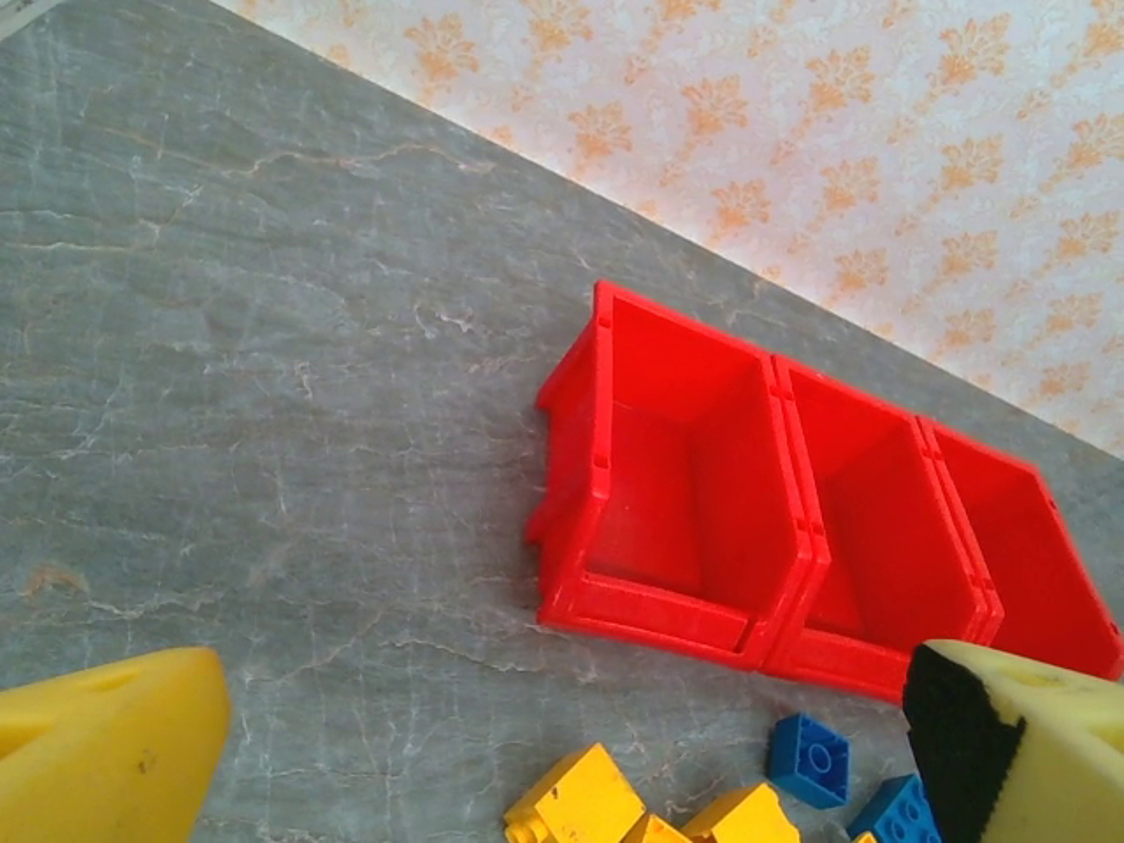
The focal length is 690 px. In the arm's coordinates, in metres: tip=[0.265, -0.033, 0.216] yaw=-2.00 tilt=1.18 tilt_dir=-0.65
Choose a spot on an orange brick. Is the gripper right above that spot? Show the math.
Orange brick: at (576, 801)
Going straight down, the gripper lands: below the image
Gap right in the image ≈ 0.099 m
Gap up in the image ≈ 0.020 m
Image right, in the arm's axes = (cos(yaw), sin(yaw)) = (cos(-2.00), sin(-2.00)) = (-0.416, -0.909)
Image up, in the arm's axes = (-sin(yaw), cos(yaw)) = (0.909, -0.416)
Move = gap right * image right + gap up * image up = 0.099 * (-0.416, -0.909) + 0.020 * (0.909, -0.416) = (-0.023, -0.098) m
New position = tip + move = (0.265, -0.033) + (-0.023, -0.098) = (0.242, -0.131) m
Length of the move = sqrt((-0.023)^2 + (-0.098)^2) = 0.101 m
Lined up (within 0.02 m)? 0.101 >= 0.02, so no
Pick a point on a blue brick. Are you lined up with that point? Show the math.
Blue brick: at (808, 759)
Going straight down, the gripper lands: below the image
Gap right in the image ≈ 0.233 m
Gap up in the image ≈ 0.049 m
Image right, in the arm's axes = (cos(yaw), sin(yaw)) = (cos(-2.00), sin(-2.00)) = (-0.416, -0.909)
Image up, in the arm's axes = (-sin(yaw), cos(yaw)) = (0.909, -0.416)
Move = gap right * image right + gap up * image up = 0.233 * (-0.416, -0.909) + 0.049 * (0.909, -0.416) = (-0.052, -0.232) m
New position = tip + move = (0.265, -0.033) + (-0.052, -0.232) = (0.213, -0.265) m
Length of the move = sqrt((-0.052)^2 + (-0.232)^2) = 0.238 m
Lined up (within 0.02 m)? 0.238 >= 0.02, so no
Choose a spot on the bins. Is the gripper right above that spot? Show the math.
Bins: at (661, 483)
Going straight down, the gripper lands: below the image
Gap right in the image ≈ 0.173 m
Gap up in the image ≈ 0.203 m
Image right, in the arm's axes = (cos(yaw), sin(yaw)) = (cos(-2.00), sin(-2.00)) = (-0.416, -0.909)
Image up, in the arm's axes = (-sin(yaw), cos(yaw)) = (0.909, -0.416)
Move = gap right * image right + gap up * image up = 0.173 * (-0.416, -0.909) + 0.203 * (0.909, -0.416) = (0.113, -0.242) m
New position = tip + move = (0.265, -0.033) + (0.113, -0.242) = (0.378, -0.275) m
Length of the move = sqrt(0.113^2 + (-0.242)^2) = 0.267 m
Lined up (within 0.02 m)? 0.267 >= 0.02, so no
